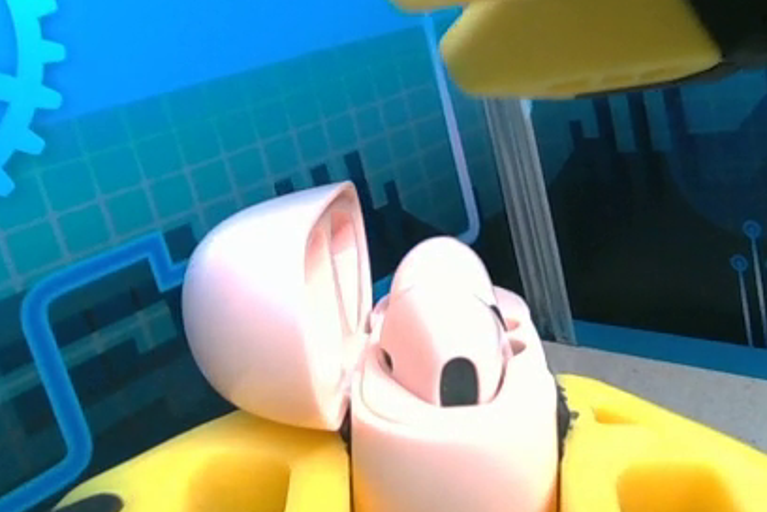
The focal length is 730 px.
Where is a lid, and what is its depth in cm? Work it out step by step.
Location: (282, 302)
Edges: (268, 203), (287, 424)
Size in the image = √((287 - 268)² + (424 - 203)²) = 222 px
True size ≈ 2.3 cm
Depth = focal length · true size / size in the image = 730 · 2.3 / 222 = 7.6 cm
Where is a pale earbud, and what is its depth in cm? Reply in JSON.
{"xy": [444, 356], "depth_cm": 7.2}
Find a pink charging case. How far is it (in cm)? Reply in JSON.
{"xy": [459, 464], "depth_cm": 6.6}
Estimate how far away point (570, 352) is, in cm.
85.0
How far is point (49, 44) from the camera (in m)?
0.549
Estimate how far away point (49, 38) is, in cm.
54.9
